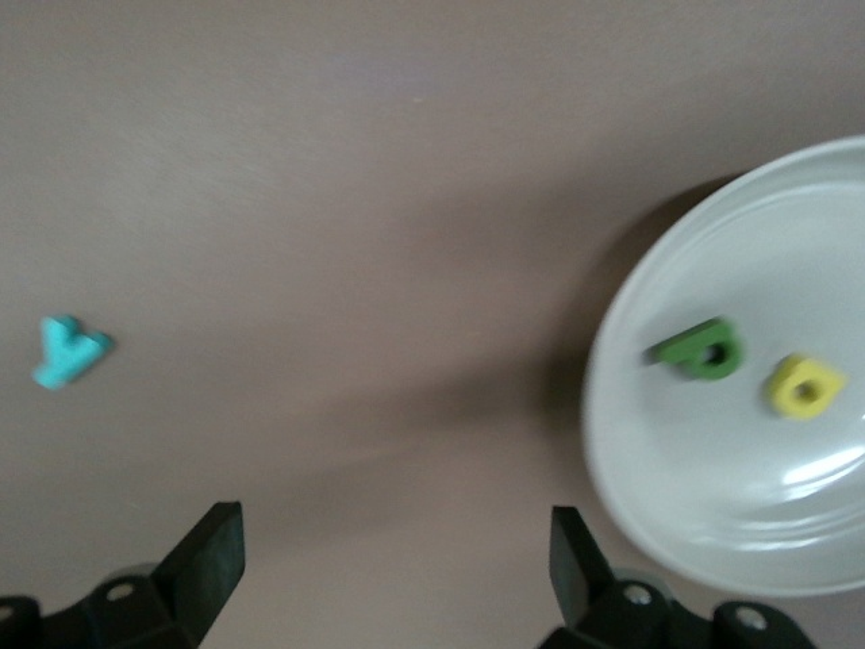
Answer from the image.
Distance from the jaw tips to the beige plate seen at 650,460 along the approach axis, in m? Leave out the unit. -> 0.074
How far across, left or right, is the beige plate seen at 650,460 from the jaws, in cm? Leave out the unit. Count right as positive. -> 11.0
